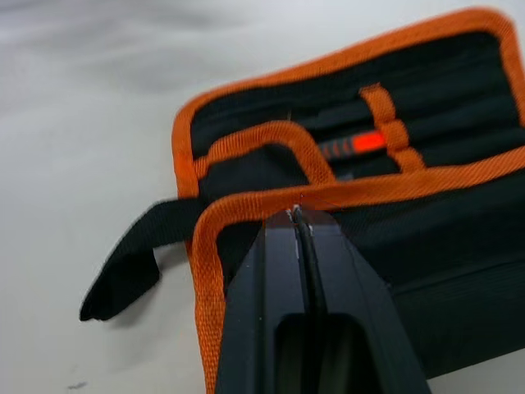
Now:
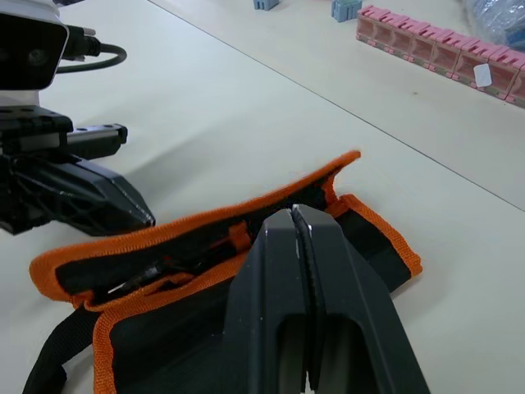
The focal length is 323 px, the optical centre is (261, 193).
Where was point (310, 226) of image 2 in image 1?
on the gripper
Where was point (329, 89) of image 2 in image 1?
out of view
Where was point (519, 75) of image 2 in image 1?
out of view
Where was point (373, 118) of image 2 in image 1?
out of view
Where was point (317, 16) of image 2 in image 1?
out of view
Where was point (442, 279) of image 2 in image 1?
out of view
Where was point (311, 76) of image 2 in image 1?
out of view
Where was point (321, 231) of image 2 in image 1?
on the gripper
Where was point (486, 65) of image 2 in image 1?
out of view
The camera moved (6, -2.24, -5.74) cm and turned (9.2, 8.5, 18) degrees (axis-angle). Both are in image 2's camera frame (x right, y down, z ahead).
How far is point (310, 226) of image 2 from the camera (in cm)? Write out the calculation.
Match in image 1: it moves with the camera, so can't triangulate
Depth ≈ 7.6 cm
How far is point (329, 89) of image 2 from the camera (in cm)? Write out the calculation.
Match in image 1: out of view, so can't triangulate
Depth ≈ 30.7 cm
